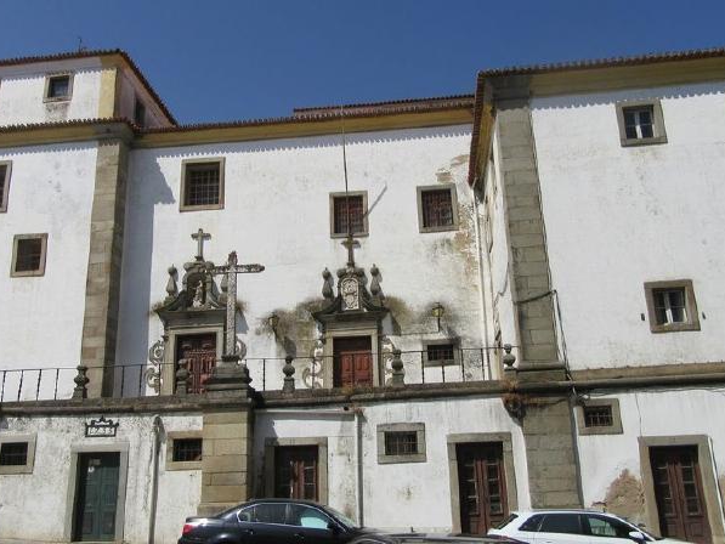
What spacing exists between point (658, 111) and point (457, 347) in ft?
24.3

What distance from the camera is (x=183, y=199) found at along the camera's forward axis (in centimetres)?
2231

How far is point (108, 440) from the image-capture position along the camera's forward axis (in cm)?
1596

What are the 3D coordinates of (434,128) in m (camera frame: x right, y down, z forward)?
(2.04, -4.09, 22.26)

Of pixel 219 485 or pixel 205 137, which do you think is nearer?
pixel 219 485

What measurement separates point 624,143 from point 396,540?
12.9 m

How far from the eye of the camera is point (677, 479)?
1458cm

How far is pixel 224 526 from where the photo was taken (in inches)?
476

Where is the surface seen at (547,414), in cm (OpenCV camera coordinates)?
(352, 272, 1495)

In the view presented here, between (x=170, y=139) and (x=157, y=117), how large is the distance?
4960 mm

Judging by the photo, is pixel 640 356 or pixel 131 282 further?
pixel 131 282

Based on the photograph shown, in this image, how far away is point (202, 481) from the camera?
15141 millimetres

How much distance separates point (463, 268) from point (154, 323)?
8436 mm

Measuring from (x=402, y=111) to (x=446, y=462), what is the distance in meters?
10.8

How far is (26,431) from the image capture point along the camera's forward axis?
16211 millimetres

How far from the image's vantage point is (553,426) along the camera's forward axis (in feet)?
48.8

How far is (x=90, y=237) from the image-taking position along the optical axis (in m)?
21.5

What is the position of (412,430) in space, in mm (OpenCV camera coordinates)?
(978, 3114, 15386)

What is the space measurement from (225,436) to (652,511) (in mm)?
8075

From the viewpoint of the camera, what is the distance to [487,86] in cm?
1753

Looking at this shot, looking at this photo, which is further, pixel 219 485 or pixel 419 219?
pixel 419 219
